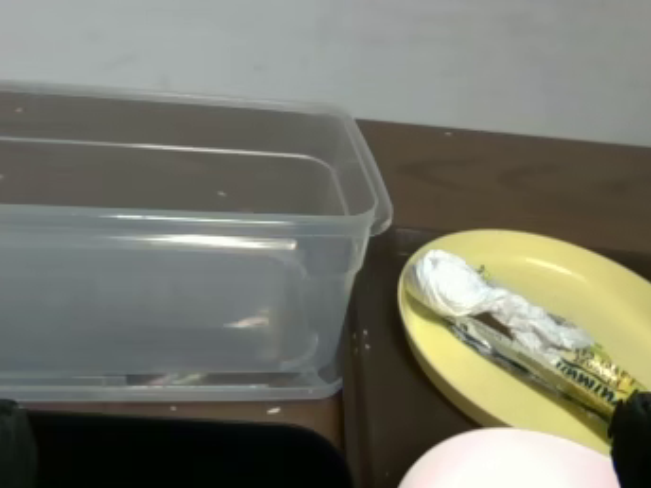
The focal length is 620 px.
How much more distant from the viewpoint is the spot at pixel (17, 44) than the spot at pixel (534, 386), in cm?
20.2
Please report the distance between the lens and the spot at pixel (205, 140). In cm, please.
36.2
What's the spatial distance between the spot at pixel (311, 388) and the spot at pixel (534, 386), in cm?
12.3
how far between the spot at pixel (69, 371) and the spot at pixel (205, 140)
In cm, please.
14.9
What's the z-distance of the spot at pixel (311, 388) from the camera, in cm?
30.9
